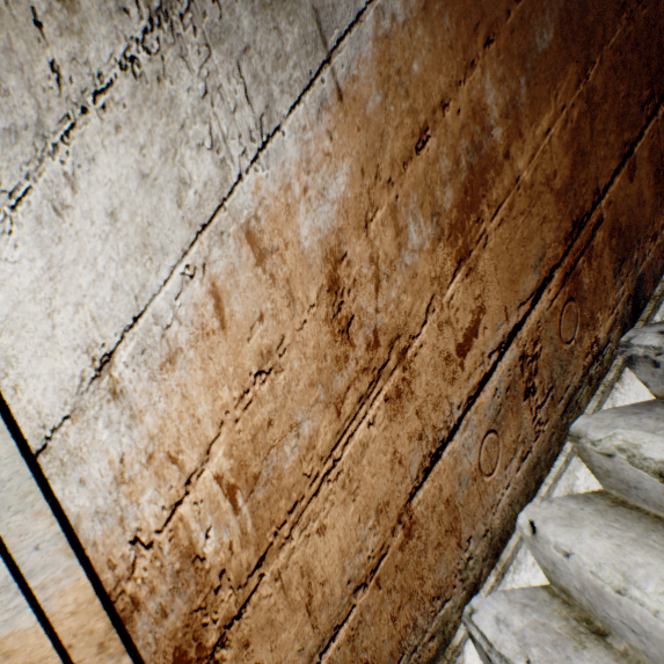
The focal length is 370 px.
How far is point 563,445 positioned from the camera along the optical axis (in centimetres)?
113

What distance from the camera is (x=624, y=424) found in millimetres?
1046

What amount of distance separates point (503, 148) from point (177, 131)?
78cm

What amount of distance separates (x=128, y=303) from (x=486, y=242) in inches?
33.9

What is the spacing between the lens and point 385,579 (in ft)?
3.14

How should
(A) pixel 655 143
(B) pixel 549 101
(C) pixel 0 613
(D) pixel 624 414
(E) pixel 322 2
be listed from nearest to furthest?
(C) pixel 0 613 → (E) pixel 322 2 → (B) pixel 549 101 → (D) pixel 624 414 → (A) pixel 655 143

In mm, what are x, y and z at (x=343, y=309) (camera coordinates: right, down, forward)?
(25, -49, 865)

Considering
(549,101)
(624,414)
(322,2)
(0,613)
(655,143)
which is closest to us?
(0,613)

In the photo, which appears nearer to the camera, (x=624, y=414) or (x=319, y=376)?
(x=319, y=376)

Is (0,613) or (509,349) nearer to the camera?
(0,613)

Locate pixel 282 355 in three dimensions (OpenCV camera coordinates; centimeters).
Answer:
(-11, 5, 82)

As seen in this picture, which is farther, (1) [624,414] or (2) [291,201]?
(1) [624,414]

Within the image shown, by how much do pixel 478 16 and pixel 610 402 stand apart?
1.11m

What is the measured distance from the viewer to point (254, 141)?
0.77m

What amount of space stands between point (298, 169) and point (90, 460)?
732 millimetres

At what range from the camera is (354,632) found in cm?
94

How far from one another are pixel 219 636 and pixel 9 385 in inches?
27.8

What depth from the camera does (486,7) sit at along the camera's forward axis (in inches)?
36.8

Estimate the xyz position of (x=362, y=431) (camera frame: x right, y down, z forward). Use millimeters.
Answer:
(72, 246, 903)

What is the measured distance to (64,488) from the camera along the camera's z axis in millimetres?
694

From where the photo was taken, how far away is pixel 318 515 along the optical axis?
879 millimetres

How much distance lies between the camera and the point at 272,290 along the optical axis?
2.65 ft

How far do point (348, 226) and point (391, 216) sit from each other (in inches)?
4.4
